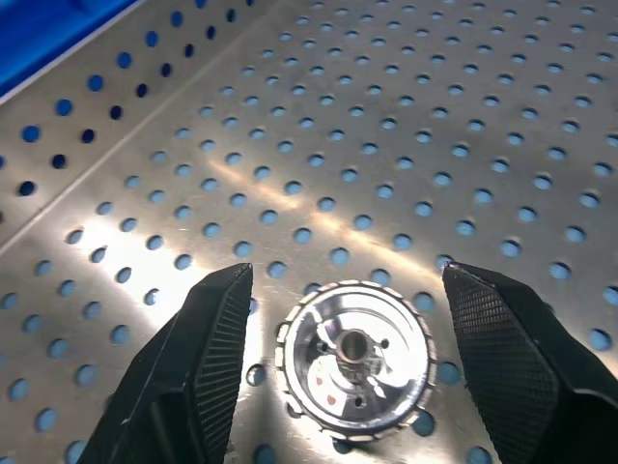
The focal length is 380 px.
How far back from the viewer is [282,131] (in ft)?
0.56

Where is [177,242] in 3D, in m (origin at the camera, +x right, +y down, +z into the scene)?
(-0.048, 0.004, 0.146)

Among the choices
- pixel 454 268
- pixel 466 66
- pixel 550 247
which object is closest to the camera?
pixel 454 268

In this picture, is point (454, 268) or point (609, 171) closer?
point (454, 268)

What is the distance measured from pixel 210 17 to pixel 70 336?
0.16 meters

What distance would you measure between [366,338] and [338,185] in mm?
64

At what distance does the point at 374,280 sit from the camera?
12.9cm

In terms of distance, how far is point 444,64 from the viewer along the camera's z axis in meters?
0.18

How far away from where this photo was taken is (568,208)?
0.14 metres

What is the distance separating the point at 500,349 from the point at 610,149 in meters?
0.12

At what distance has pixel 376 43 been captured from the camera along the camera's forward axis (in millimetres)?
198

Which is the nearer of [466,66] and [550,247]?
[550,247]

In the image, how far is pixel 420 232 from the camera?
0.14 m

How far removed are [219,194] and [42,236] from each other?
0.07 meters

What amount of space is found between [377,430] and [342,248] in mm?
59

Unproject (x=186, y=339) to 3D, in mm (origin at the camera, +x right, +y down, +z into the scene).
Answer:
(-21, 20, 68)

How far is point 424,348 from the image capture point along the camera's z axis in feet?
0.37

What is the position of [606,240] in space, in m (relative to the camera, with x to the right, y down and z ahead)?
(0.105, 0.003, 0.130)

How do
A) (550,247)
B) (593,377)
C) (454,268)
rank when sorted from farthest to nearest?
(550,247) → (454,268) → (593,377)

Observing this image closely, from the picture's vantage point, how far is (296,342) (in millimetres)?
119

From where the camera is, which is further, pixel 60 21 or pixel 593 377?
pixel 60 21

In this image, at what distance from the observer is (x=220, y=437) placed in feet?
0.24

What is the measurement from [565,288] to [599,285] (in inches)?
0.42
